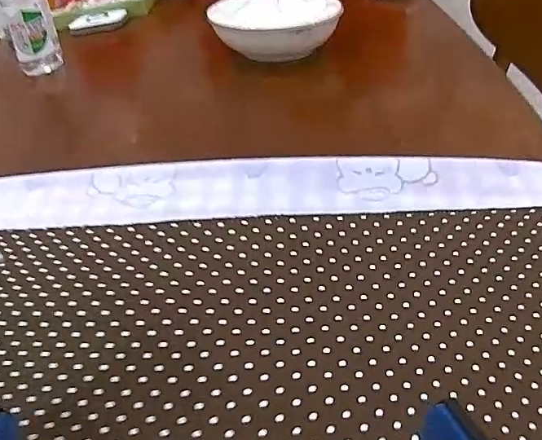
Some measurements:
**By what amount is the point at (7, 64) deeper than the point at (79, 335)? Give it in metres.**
0.430 meters.

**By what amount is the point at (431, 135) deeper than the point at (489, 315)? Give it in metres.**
0.157 meters.

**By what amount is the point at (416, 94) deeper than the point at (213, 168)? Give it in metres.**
0.089 meters.

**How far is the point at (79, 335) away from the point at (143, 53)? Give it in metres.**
0.478 meters.

